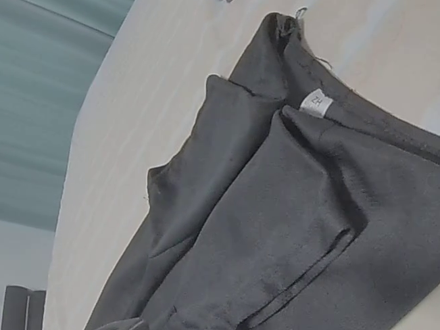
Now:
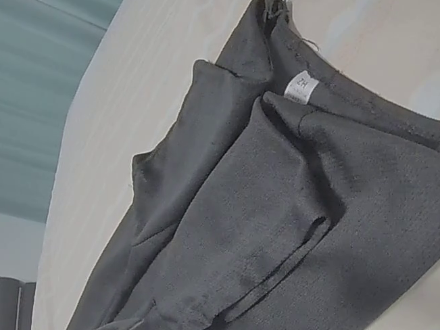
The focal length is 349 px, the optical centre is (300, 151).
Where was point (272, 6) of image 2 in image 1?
[284, 24]
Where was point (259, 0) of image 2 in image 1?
[272, 17]
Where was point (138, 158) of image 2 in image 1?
[153, 171]
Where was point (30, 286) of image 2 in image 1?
[40, 294]
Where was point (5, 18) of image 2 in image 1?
[11, 29]
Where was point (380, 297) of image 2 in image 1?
[397, 306]
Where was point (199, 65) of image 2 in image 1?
[212, 80]
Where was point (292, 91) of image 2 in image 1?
[307, 107]
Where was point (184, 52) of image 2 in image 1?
[195, 66]
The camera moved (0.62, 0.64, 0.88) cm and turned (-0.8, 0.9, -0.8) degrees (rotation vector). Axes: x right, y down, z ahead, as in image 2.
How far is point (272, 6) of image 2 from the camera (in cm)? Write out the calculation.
Same point in image 1: (284, 24)
Lens distortion: too large to triangulate
Estimated depth ≈ 24.2 cm
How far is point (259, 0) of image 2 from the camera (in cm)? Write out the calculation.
Same point in image 1: (272, 17)
Lens distortion: too large to triangulate
Estimated depth ≈ 25.1 cm
